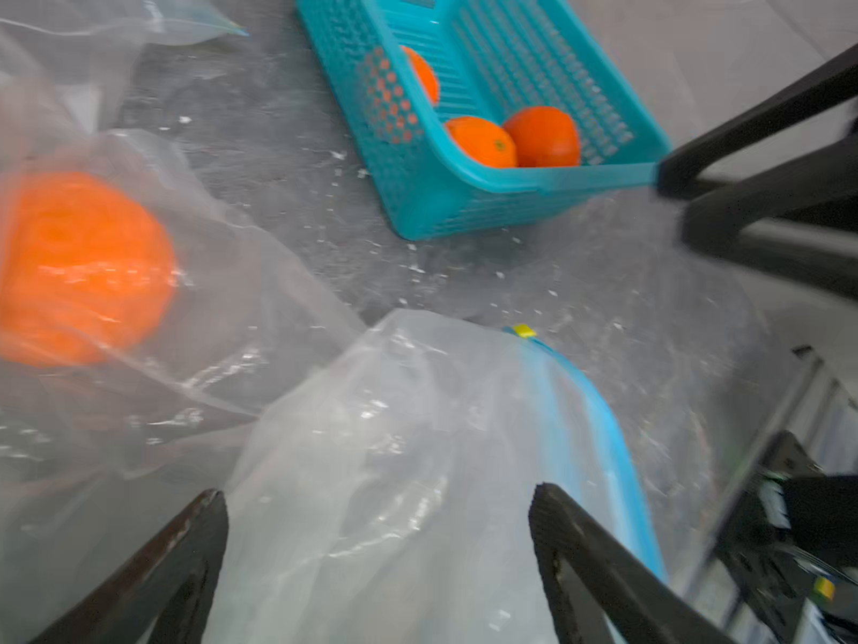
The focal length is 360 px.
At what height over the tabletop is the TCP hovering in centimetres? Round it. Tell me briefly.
The tips are 11 cm up.
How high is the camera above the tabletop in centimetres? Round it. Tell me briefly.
The camera is at 21 cm.
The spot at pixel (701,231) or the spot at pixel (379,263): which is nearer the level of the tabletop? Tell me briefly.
The spot at pixel (379,263) is lower.
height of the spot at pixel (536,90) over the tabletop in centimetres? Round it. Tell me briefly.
It's 5 cm up.
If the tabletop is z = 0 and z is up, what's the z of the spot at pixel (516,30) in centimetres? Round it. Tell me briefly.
It's 6 cm up.
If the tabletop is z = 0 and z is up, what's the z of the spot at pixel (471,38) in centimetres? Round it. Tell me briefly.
It's 2 cm up.
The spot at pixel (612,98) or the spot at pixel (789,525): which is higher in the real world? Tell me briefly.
It's the spot at pixel (612,98).
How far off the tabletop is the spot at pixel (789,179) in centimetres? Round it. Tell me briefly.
Its height is 18 cm.
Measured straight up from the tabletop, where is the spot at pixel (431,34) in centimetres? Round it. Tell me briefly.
Its height is 0 cm.
